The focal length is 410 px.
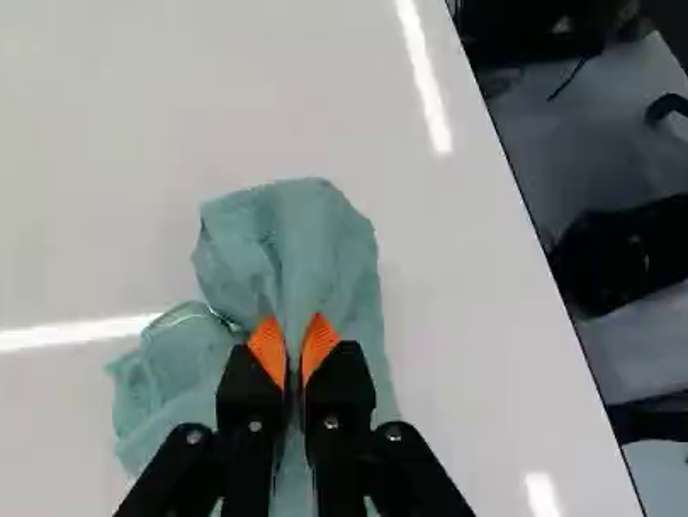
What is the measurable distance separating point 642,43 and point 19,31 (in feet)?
6.05

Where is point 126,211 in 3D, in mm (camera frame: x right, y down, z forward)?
(-165, -36, 289)

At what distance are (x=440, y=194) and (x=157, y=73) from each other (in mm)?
261

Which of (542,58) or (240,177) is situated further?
(542,58)

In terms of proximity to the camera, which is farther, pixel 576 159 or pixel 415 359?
pixel 576 159

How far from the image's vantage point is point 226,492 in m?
0.10

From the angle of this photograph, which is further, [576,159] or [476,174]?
[576,159]

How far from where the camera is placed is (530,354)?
292 millimetres

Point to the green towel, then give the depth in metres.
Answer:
(293, 242), 0.200 metres

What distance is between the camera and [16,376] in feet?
0.79

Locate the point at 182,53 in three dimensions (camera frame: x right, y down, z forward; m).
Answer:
(-0.143, -0.182, 0.345)

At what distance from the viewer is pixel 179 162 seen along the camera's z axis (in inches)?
12.13

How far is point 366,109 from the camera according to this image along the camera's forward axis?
0.34 meters

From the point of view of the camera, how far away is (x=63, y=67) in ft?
1.07

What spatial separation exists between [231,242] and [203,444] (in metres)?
0.10

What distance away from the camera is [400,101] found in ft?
1.16

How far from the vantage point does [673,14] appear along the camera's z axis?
61.9 centimetres

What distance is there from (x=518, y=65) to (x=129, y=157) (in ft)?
4.82
